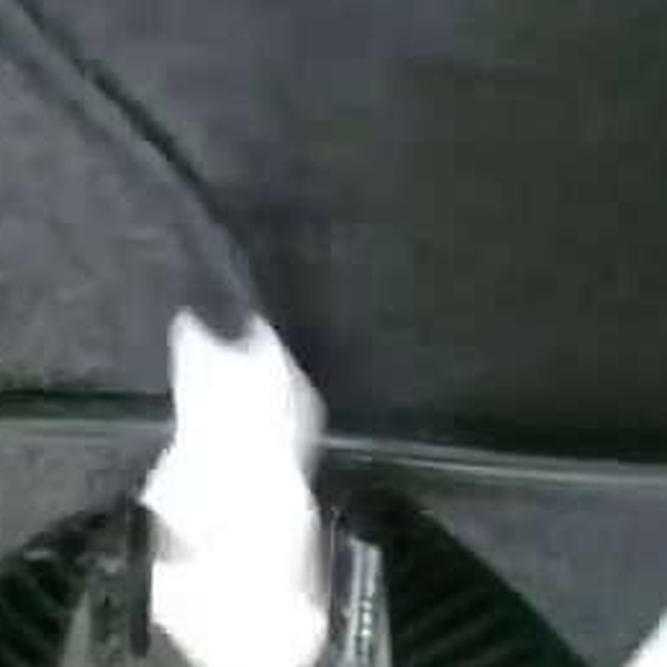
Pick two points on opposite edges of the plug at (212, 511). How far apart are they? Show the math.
Physical span ≈ 1.8 cm
Endpoints: (147, 512), (319, 510)
Span in pixels = sqrt((319 - 147)^2 + (512 - 510)^2) = 172 px
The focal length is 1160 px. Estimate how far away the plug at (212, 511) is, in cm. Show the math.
Depth = focal length * physical span / span in pixels = 1160 * 1.8 / 172 = 12.1 cm
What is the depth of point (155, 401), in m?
0.120
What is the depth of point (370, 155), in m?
0.097
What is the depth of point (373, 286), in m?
0.108
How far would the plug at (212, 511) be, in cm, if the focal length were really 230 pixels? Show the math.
Depth = focal length * physical span / span in pixels = 230 * 1.8 / 172 = 2.4 cm
